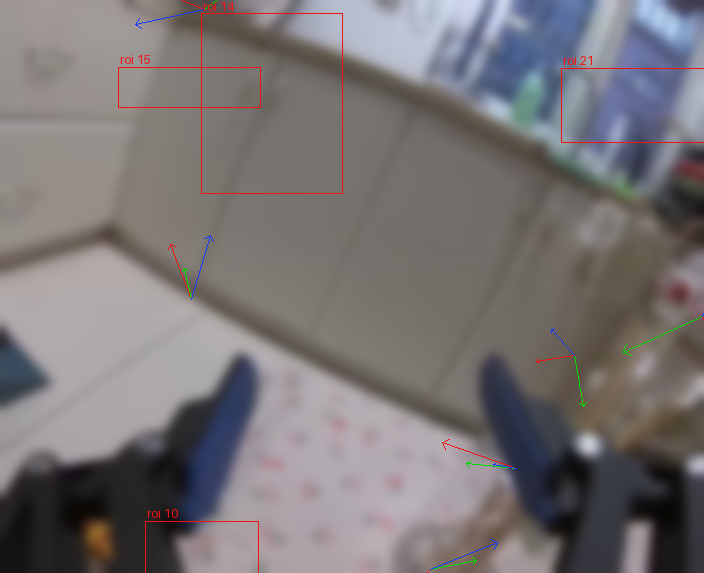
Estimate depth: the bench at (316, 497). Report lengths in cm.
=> 24.9
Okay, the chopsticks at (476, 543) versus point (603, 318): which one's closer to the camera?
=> chopsticks at (476, 543)
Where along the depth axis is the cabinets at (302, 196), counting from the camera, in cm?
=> 107.5
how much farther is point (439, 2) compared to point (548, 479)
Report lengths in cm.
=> 125.1
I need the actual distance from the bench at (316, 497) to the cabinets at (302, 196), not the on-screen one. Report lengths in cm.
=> 91.5
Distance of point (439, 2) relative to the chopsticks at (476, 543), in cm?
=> 171.6
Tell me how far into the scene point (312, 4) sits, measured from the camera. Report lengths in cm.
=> 138.9
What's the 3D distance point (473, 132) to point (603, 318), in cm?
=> 59.5
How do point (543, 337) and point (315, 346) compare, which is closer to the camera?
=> point (543, 337)
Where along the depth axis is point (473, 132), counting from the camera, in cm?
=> 93.3
